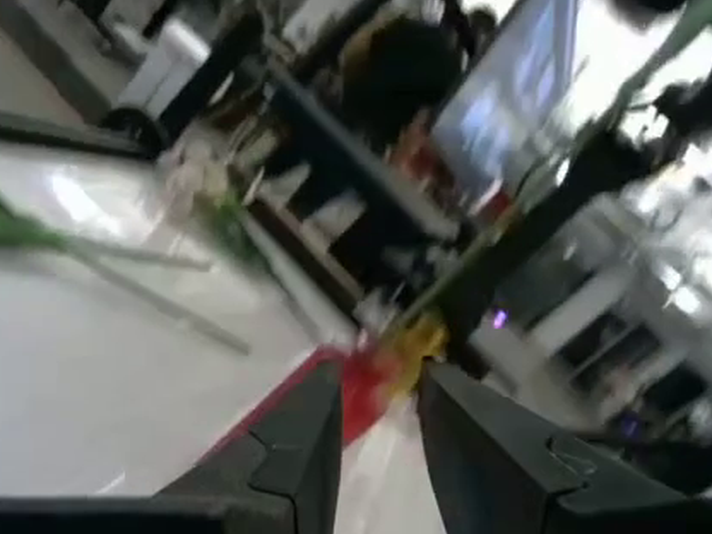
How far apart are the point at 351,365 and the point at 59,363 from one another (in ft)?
0.560

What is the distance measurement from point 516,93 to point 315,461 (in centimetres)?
116.1

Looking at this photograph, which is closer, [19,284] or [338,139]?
[19,284]

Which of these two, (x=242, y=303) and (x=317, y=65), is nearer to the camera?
(x=242, y=303)

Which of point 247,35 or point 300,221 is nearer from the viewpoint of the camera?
point 300,221

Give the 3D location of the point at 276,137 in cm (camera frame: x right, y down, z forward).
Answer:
(-16.8, -26.9, 116.3)

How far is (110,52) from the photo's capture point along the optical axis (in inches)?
159.94

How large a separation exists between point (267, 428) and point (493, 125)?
45.77 inches

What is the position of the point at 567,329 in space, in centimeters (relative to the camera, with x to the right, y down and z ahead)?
(174.6, 52.0, 463.9)

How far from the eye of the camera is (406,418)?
656 millimetres

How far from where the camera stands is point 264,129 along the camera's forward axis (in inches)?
46.42

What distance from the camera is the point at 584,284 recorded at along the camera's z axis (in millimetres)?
4511

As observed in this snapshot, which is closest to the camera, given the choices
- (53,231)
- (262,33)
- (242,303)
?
(53,231)

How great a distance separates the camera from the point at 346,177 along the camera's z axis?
1.080 meters

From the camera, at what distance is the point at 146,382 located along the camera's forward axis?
0.355m

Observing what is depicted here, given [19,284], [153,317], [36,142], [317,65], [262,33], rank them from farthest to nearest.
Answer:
[262,33] > [317,65] > [36,142] > [153,317] > [19,284]

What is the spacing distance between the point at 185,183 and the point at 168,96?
2.756 metres

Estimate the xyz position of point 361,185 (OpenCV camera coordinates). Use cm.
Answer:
(1.0, -15.5, 107.0)

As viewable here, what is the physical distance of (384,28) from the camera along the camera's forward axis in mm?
1208

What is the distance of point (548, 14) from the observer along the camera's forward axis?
39.36 inches

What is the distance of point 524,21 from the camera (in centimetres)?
98.3

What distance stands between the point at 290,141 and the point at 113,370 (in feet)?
2.865

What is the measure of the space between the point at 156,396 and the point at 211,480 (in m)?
0.320
